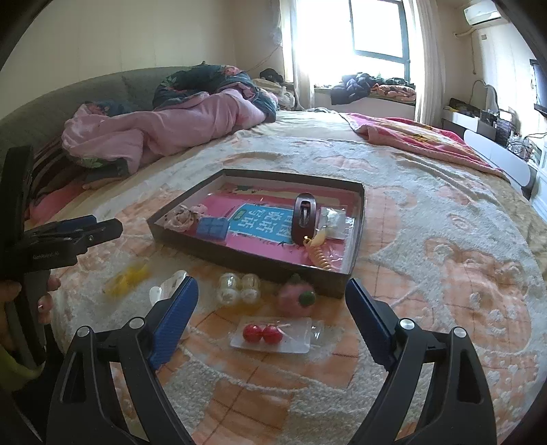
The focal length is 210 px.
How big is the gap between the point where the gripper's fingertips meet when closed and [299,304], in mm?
64

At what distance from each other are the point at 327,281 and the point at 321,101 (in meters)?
2.83

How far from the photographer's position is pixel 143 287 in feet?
0.73

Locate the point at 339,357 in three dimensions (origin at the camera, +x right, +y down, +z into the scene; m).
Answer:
(0.057, 0.112, 0.145)

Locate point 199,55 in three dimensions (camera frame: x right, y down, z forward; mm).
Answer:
(-810, -1904, 1687)

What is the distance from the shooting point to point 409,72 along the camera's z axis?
202.4cm

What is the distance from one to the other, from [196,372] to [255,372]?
0.05 metres

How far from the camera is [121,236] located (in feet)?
1.06

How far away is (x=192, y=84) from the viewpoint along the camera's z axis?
1050 mm

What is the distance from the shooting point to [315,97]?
2.38 m

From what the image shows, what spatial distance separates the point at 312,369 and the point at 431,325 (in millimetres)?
133

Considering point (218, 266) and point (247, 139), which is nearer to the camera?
point (218, 266)

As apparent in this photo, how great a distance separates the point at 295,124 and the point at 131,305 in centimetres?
113.3

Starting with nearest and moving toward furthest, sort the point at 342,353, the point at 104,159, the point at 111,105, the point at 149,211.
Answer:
the point at 342,353
the point at 149,211
the point at 104,159
the point at 111,105

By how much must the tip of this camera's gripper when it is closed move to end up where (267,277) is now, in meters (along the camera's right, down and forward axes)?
(-0.005, 0.023, 0.101)

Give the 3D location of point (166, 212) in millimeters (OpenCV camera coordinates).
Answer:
(-180, -22, 330)

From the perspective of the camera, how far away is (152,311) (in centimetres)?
7.7

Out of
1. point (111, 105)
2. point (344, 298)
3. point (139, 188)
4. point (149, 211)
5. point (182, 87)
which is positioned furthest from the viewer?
point (182, 87)

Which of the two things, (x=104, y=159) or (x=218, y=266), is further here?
(x=104, y=159)

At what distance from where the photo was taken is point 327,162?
1.762 ft

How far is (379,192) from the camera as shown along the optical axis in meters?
0.40

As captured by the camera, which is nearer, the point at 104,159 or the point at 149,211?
the point at 149,211

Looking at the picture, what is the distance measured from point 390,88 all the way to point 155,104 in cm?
268.8

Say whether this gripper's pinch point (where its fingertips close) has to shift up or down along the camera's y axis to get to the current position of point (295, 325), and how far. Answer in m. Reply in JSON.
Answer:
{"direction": "down", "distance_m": 0.054}

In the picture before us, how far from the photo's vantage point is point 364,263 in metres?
0.25

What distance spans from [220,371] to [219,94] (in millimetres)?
1012

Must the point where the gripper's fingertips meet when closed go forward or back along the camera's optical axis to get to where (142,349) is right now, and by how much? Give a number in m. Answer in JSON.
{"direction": "back", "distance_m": 0.074}
